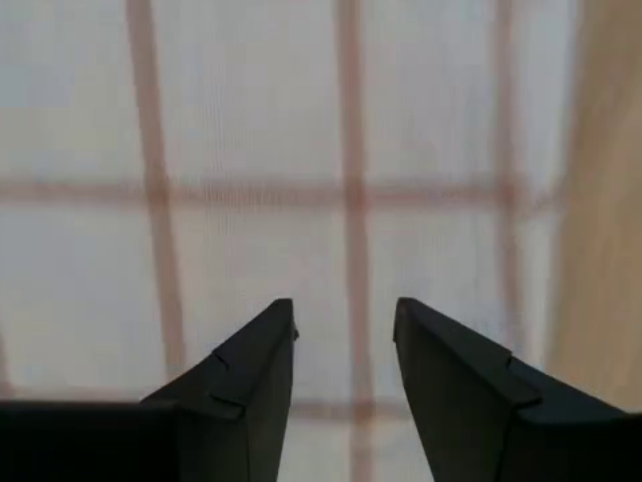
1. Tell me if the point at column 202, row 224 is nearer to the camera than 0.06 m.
Nope
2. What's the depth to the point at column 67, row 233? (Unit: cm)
12.9
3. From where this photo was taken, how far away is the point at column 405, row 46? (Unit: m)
0.133
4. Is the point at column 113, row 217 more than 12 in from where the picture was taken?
Nope
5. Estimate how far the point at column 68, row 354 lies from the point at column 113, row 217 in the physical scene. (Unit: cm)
4.7
